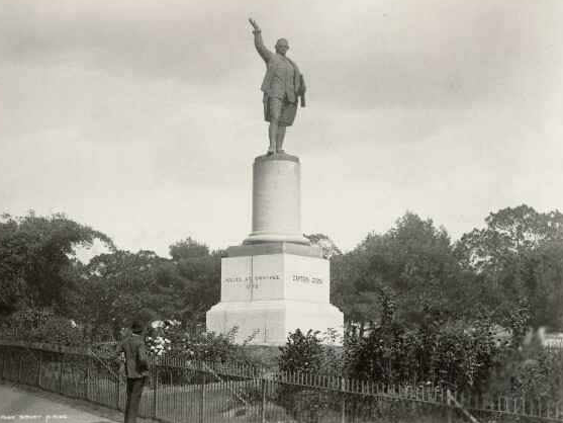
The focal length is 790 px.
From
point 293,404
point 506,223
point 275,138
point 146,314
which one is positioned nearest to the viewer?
point 293,404

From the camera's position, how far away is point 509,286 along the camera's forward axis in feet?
136

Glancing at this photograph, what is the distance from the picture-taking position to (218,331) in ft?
61.9

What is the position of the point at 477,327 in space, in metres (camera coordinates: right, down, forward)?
(3.00, 1.77, 12.14)

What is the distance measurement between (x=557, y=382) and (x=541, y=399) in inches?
36.2

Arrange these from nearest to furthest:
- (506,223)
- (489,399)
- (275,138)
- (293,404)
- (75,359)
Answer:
(489,399), (293,404), (75,359), (275,138), (506,223)

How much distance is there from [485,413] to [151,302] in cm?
5216

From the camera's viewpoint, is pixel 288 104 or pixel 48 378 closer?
pixel 48 378

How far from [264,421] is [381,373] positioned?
5.99 ft

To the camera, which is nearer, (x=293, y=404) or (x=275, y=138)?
(x=293, y=404)

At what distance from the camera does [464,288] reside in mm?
47779

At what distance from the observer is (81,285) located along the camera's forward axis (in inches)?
1942

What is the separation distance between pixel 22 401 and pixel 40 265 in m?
15.8

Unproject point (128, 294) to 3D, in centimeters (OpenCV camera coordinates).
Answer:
(-1086, 593, 5620)

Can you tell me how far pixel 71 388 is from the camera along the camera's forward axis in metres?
15.4

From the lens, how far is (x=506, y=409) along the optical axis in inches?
309

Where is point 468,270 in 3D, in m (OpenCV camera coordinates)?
(12.63, 3.99, 53.57)

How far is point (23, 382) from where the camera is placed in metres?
17.2

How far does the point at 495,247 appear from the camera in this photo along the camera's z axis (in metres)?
54.3

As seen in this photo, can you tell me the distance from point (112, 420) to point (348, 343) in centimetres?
405

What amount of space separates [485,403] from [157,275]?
182 ft

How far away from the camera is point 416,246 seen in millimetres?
58169

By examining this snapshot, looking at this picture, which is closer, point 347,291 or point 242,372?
point 242,372
